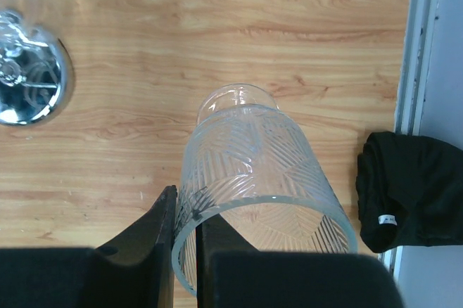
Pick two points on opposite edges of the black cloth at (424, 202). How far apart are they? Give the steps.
Physical size ≈ 14.8 cm
Edge pixels: (422, 136), (426, 245)
Apparent size = √((426 - 422)² + (245 - 136)²) = 109 px
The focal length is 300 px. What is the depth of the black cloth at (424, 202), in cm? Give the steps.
Distance from the camera = focal length · physical size / apparent size = 300 · 14.8 / 109 = 40.7 cm
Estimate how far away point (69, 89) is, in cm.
41.3
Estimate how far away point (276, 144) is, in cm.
12.2
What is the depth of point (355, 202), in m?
0.44
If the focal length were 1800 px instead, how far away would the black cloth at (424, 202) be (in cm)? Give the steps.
Distance from the camera = focal length · physical size / apparent size = 1800 · 14.8 / 109 = 244.4 cm
